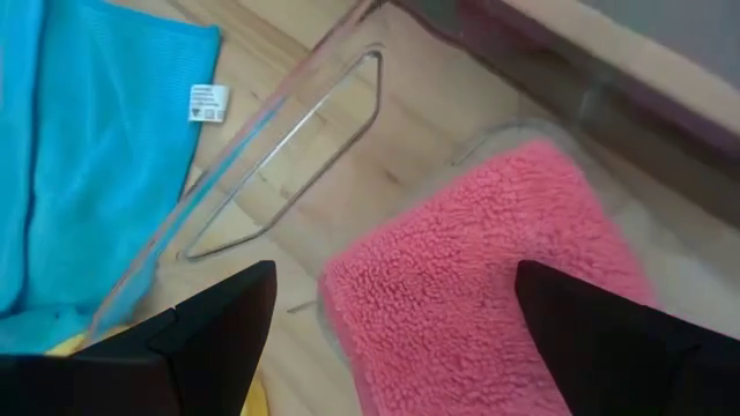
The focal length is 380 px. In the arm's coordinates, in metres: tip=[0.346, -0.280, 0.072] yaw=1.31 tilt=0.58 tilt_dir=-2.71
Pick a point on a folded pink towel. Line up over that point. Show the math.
Folded pink towel: pixel (486, 290)
Spot straight below the gripper: (421, 268)
Gap right in the image: about 0.020 m
Gap up in the image: about -0.007 m
Image right, in the arm's axes = (cos(yaw), sin(yaw)) = (cos(1.31), sin(1.31)) = (0.258, 0.966)
Image up, in the arm's axes = (-sin(yaw), cos(yaw)) = (-0.966, 0.258)
Move = gap right * image right + gap up * image up = 0.020 * (0.258, 0.966) + (-0.007) * (-0.966, 0.258) = (0.012, 0.018) m
Target = tip + move = (0.346, -0.280) + (0.012, 0.018) = (0.358, -0.262) m
Length of the move = sqrt(0.012^2 + 0.018^2) = 0.022 m
Lined up before the move (within 0.02 m)? 0.022 >= 0.02, so no
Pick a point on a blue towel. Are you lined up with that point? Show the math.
Blue towel: pixel (81, 151)
Spot straight below the gripper: (421, 268)
Gap right in the image: about -0.238 m
Gap up in the image: about 0.068 m
Image right, in the arm's axes = (cos(yaw), sin(yaw)) = (cos(1.31), sin(1.31)) = (0.258, 0.966)
Image up, in the arm's axes = (-sin(yaw), cos(yaw)) = (-0.966, 0.258)
Move = gap right * image right + gap up * image up = -0.238 * (0.258, 0.966) + 0.068 * (-0.966, 0.258) = (-0.127, -0.212) m
Target = tip + move = (0.346, -0.280) + (-0.127, -0.212) = (0.219, -0.492) m
Length of the move = sqrt((-0.127)^2 + (-0.212)^2) = 0.247 m
Lined up (within 0.02 m)? 0.247 >= 0.02, so no
